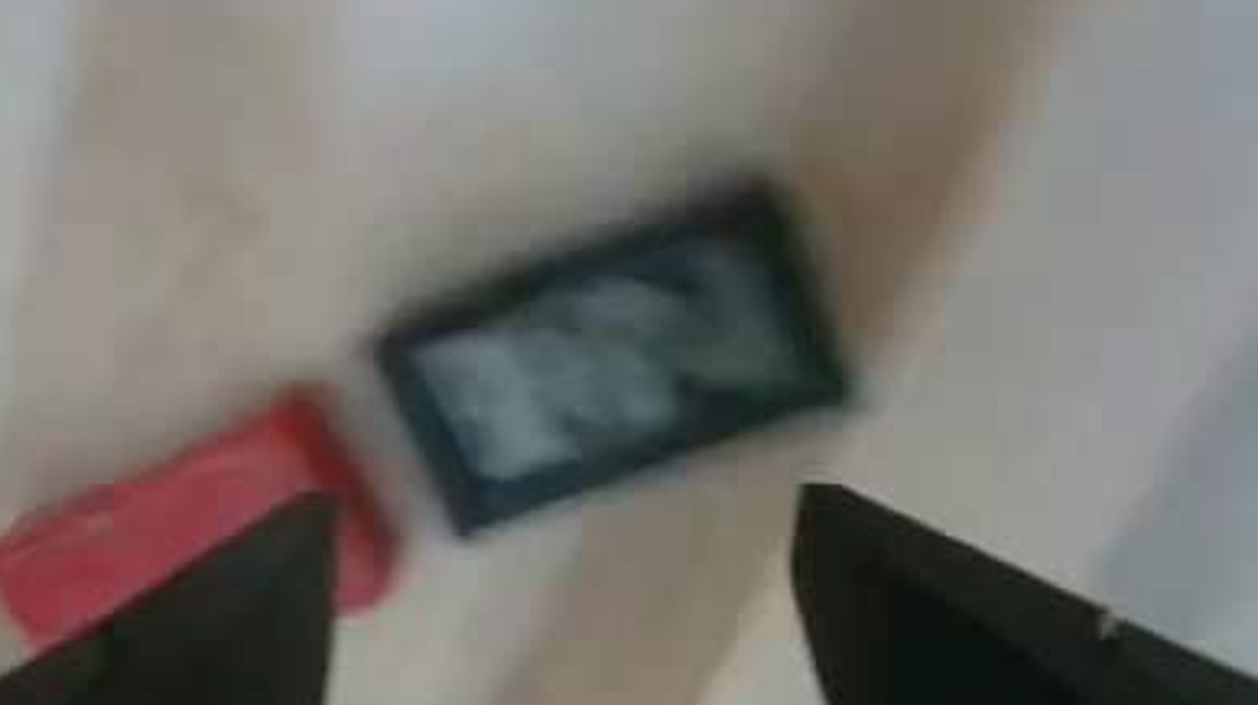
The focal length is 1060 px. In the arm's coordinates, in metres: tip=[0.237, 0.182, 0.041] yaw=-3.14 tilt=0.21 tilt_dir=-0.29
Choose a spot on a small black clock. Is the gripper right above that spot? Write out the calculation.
Small black clock: at (648, 342)
Where the gripper would land: (619, 390)
Gap right in the image ≈ 0.004 m
Gap up in the image ≈ 0.008 m
Image right, in the arm's axes = (cos(yaw), sin(yaw)) = (cos(-3.14), sin(-3.14)) = (-1.000, -0.002)
Image up, in the arm's axes = (-sin(yaw), cos(yaw)) = (0.002, -1.000)
Move = gap right · image right + gap up · image up = 0.004 · (-1.000, -0.002) + 0.008 · (0.002, -1.000) = (-0.004, -0.008) m
Goal = tip + move = (0.237, 0.182) + (-0.004, -0.008) = (0.233, 0.174) m
Length of the move = √((-0.004)² + (-0.008)²) = 0.009 m
Lined up (within 0.02 m)? 0.009 < 0.02, so yes
